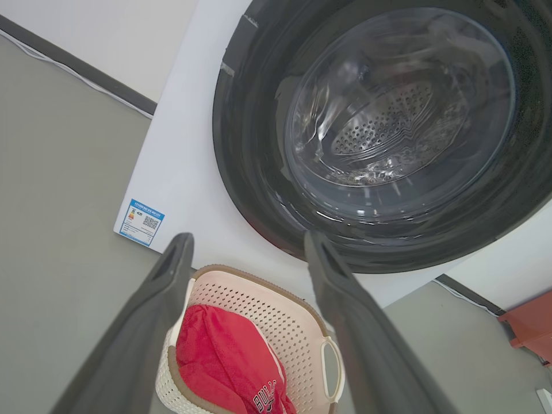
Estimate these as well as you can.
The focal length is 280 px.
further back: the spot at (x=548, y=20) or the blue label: The blue label.
